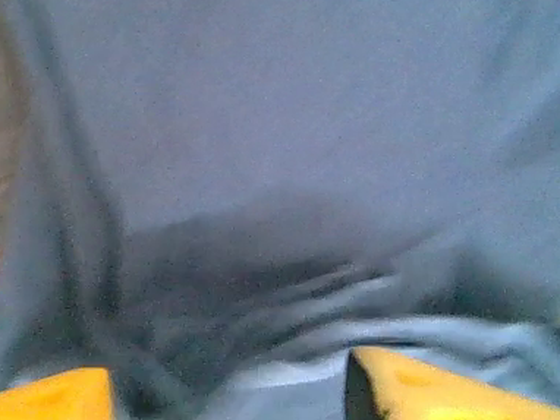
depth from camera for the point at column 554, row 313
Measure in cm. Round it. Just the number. 27
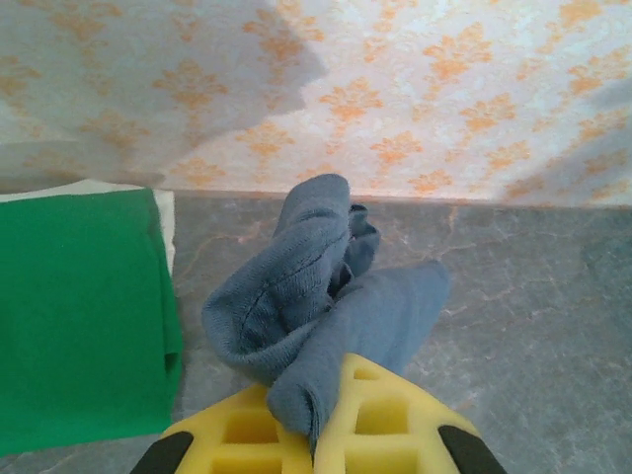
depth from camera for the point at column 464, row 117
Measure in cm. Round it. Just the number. 39
